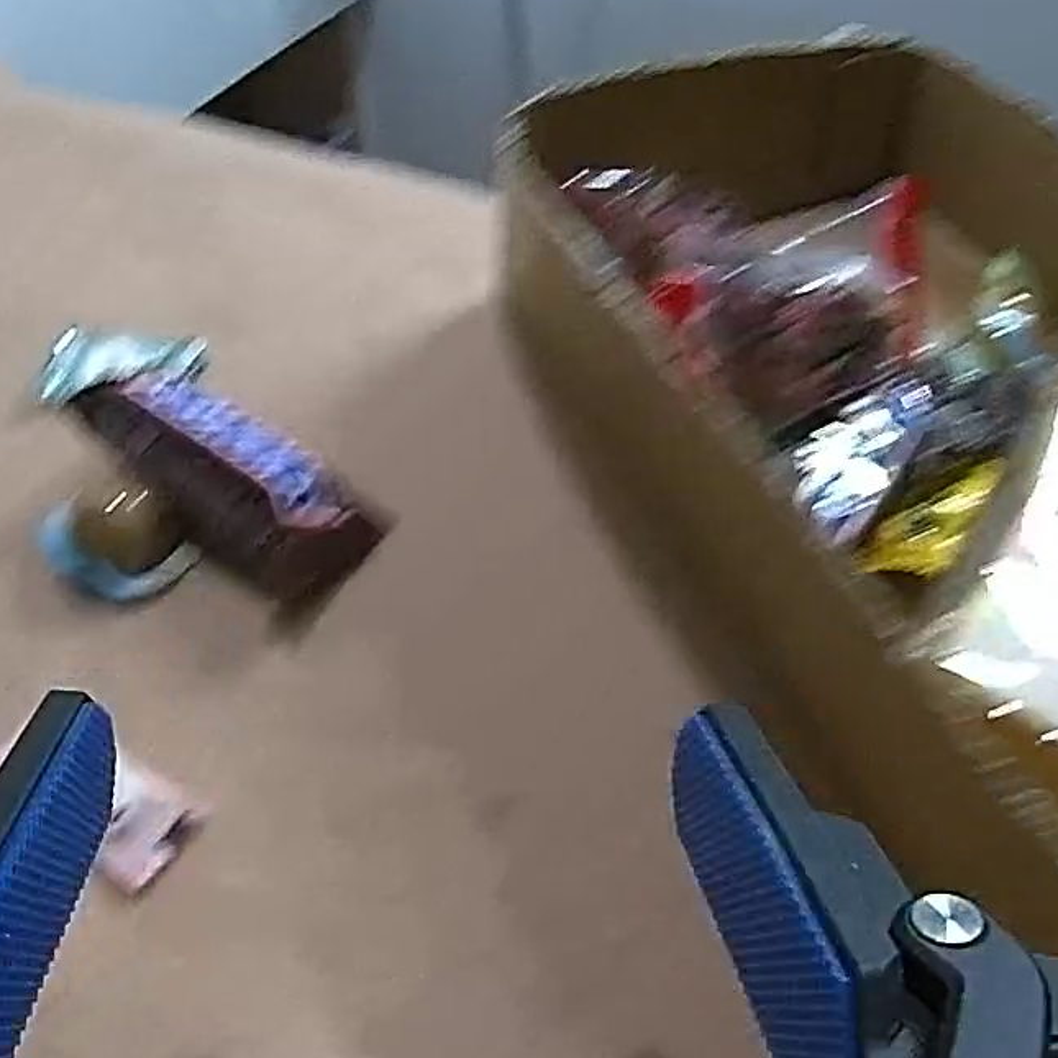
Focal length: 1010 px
Q1. Which side edge of the image, right or left, would the small pink packet @ 155,812 reach if pushed sideways along the longest route out?
A1. right

Q2. If this photo were cropped to just its left half, would most of the small pink packet @ 155,812 survive the crop?
A2. yes

